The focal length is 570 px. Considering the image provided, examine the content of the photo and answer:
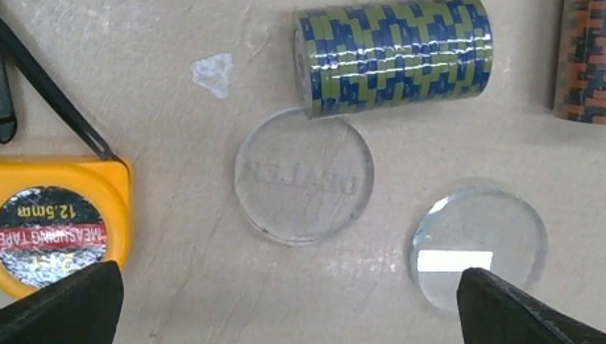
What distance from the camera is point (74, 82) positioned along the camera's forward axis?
0.717 ft

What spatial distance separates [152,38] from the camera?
0.219m

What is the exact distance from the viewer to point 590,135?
0.844 feet

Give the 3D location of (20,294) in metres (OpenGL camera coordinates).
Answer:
(-0.105, -0.046, -0.213)

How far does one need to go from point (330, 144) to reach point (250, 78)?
1.62 inches

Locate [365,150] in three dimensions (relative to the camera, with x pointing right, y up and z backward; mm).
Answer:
(26, 9, -235)

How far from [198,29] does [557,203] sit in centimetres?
17.9

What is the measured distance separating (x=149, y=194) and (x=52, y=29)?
0.072 meters

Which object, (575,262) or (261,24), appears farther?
(575,262)

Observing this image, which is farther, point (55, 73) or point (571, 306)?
point (571, 306)

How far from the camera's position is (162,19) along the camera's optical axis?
0.218 metres

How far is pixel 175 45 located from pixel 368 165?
9.0cm

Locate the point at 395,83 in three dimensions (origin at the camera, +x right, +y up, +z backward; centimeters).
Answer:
(3.3, 3.1, -19.9)

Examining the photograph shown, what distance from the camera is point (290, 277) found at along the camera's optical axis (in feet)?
0.821

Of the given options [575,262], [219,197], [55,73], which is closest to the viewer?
[55,73]

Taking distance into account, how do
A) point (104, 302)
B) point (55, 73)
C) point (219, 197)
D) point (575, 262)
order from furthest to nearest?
point (575, 262)
point (219, 197)
point (55, 73)
point (104, 302)

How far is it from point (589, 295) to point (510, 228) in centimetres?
6.4

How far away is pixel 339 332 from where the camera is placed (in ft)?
0.854

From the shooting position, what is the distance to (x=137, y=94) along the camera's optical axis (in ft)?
0.731

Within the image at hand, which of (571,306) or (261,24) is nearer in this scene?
(261,24)

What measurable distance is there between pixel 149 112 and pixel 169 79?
0.015m

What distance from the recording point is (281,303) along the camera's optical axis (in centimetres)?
25.2

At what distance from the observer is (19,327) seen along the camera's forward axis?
98 mm
